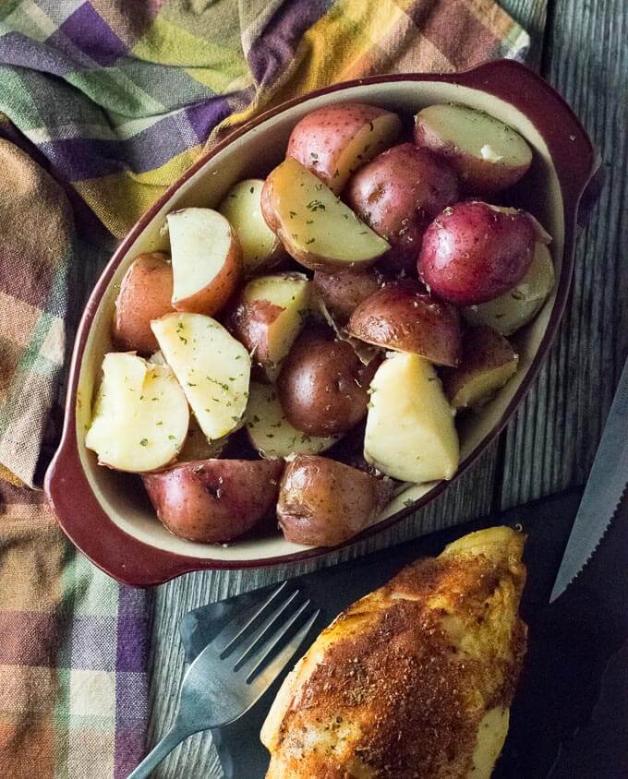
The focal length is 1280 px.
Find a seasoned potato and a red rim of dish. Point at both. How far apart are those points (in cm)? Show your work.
Seasoned potato: pixel (214, 497), depth ≈ 44.8 cm
Red rim of dish: pixel (166, 562), depth ≈ 46.0 cm
Difference across the image ≈ 3.0 cm
Depth difference = 46.0 - 44.8 = 1.2 cm
Distance = sqrt(difference across the image^2 + depth difference^2) = sqrt(3.0^2 + 1.2^2) = 3.2 cm
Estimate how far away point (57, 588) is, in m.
0.540
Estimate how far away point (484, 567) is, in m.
0.471
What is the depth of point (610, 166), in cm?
53.2
